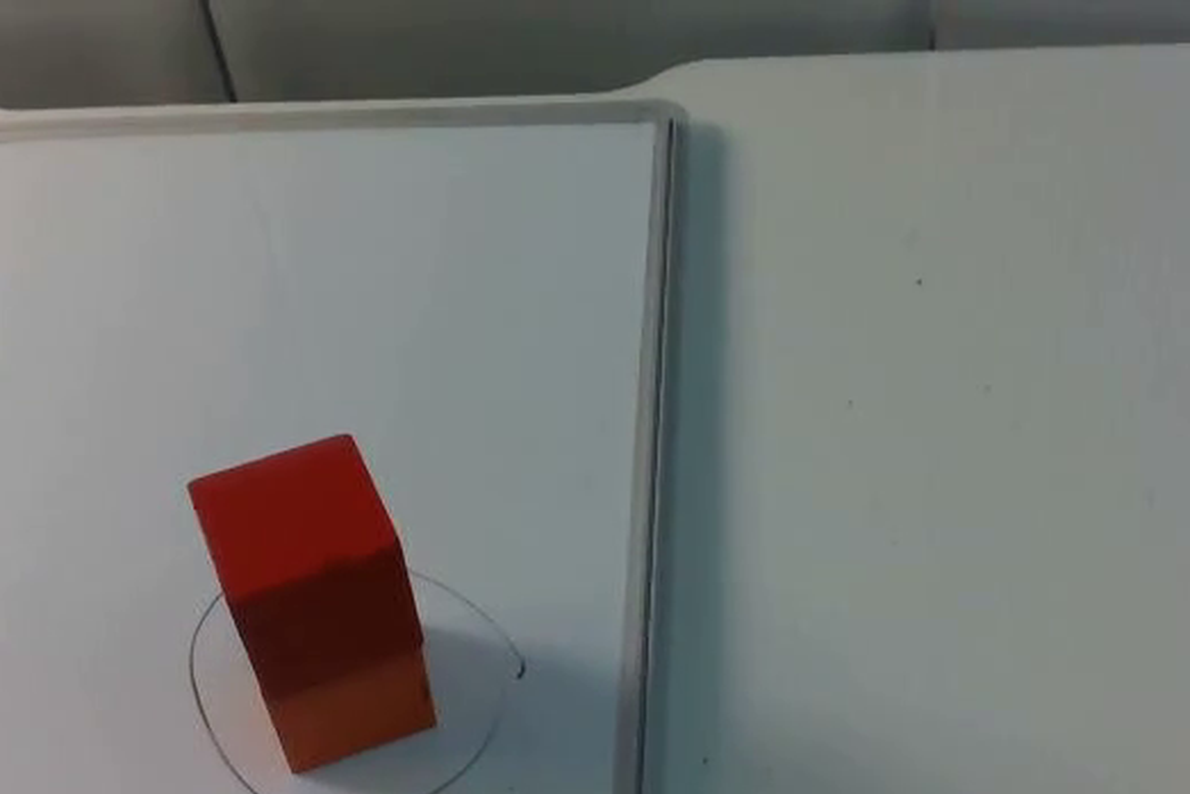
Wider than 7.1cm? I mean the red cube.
no
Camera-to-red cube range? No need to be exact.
From where the picture was taken, the red cube is about 39cm away.
